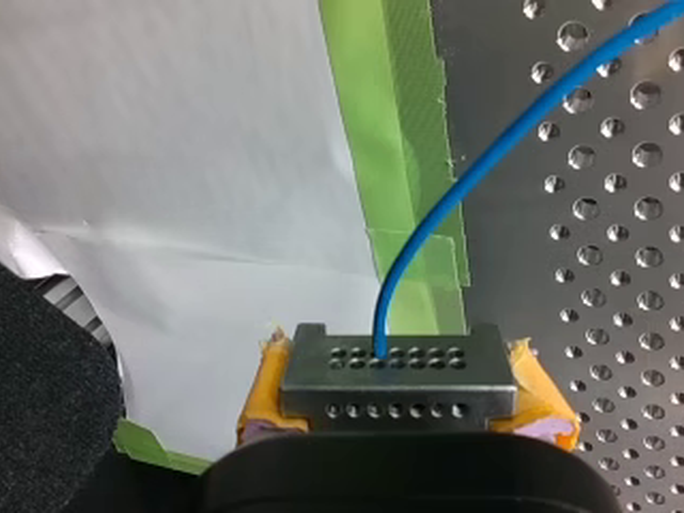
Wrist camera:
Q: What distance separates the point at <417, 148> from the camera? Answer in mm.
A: Around 240 mm.
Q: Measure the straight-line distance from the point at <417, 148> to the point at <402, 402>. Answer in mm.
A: Approximately 147 mm.
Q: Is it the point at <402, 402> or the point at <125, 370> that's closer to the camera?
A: The point at <402, 402> is closer to the camera.
